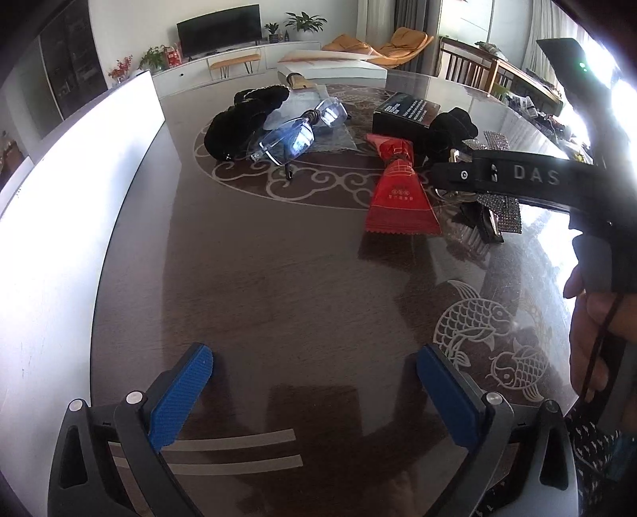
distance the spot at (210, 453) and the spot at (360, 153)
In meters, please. 0.247
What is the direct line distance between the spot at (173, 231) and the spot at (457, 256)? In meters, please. 0.201
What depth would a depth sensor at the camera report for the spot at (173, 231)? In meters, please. 0.158
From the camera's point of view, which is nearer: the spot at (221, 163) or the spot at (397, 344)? spot at (397, 344)
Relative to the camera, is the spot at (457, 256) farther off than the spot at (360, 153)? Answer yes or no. no
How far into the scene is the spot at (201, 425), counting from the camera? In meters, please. 0.096
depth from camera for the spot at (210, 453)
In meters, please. 0.089
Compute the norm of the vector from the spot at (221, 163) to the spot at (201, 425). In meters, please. 0.207
